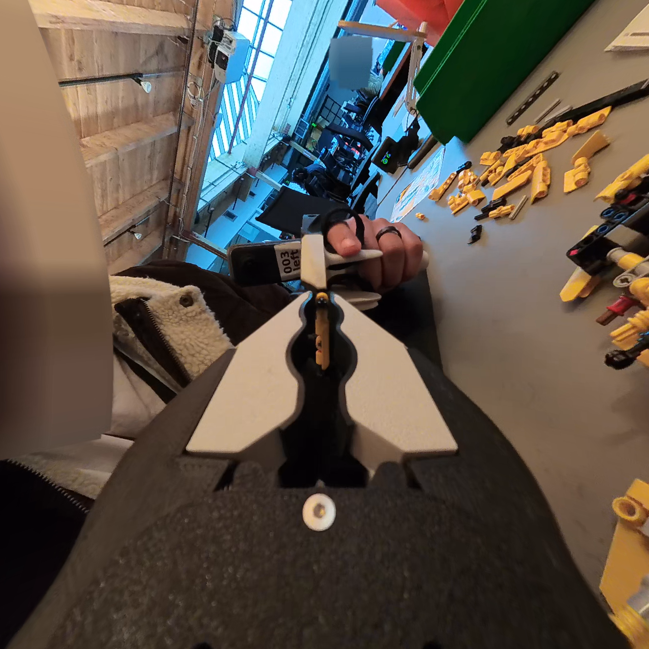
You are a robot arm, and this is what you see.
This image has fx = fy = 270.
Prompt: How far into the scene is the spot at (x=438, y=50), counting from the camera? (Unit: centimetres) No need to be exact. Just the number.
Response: 49

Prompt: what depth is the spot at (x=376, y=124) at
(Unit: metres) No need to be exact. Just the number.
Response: 2.68

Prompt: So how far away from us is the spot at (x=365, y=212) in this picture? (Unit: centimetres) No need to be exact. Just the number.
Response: 100

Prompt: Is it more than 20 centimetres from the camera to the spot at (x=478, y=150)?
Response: yes

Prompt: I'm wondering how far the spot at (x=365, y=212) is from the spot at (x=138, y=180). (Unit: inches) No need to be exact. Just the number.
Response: 197

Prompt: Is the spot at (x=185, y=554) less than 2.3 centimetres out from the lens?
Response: no

